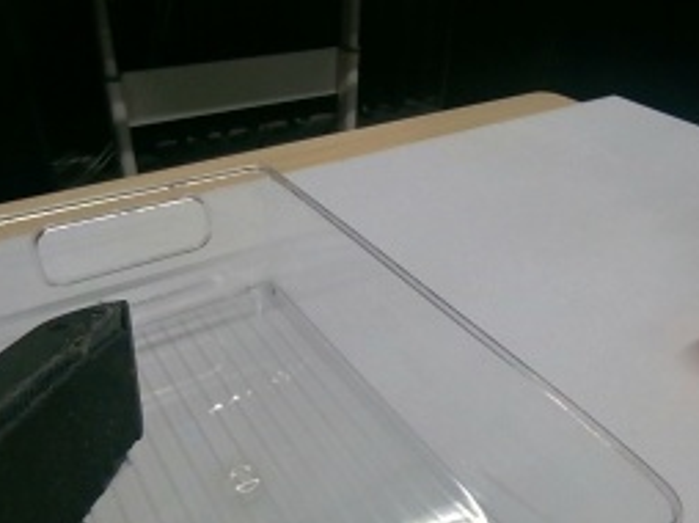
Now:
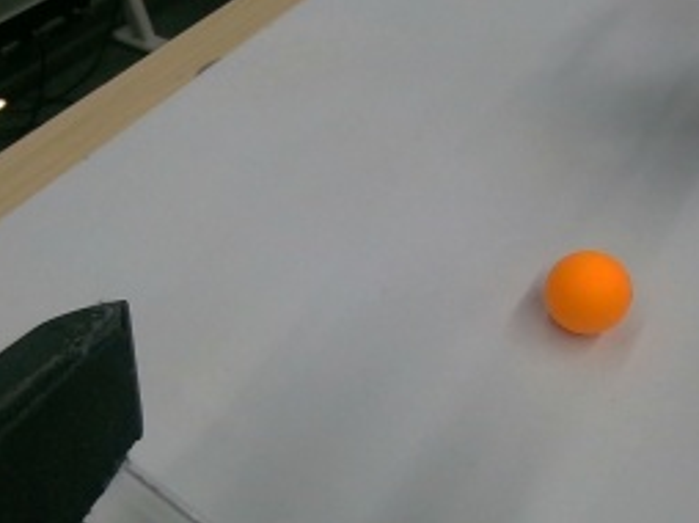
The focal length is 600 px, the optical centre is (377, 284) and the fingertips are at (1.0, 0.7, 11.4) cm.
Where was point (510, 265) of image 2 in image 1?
[686, 317]
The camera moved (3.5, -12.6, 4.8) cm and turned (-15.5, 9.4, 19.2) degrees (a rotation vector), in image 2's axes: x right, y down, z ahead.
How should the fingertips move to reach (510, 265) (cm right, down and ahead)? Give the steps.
In image 1: (686, 317)
Lens distortion: small
With the camera's turn undone = (686, 317) rotated by (15.5, -9.4, -19.2) degrees = (549, 72)
Parallax in y = 72 - 265 = -193 px
Pixels from centre = 72 - 284 = -212 px
Depth = (focal length × move down - pixels from centre × move ahead) / parallax = (600 × (-12.6) - (-212) × 4.8) / (-193) = (-7560 - (-1017.6)) / (-193) = -6542.4 / (-193) = 33.9 cm
Right of the camera = (x - centre x) × depth / focal length = (510 - 377) × 33.9 / 600 = 7.5 cm
Down from the camera = (y - centre y) × depth / focal length = (265 - 284) × 33.9 / 600 = -1.1 cm
From the fingertips = (right, down, depth) - fingertips = (7.5, -1.1, 33.9) - (1.0, 0.7, 11.4) = (6.5, -1.8, 22.5) cm
Between the fingers? no
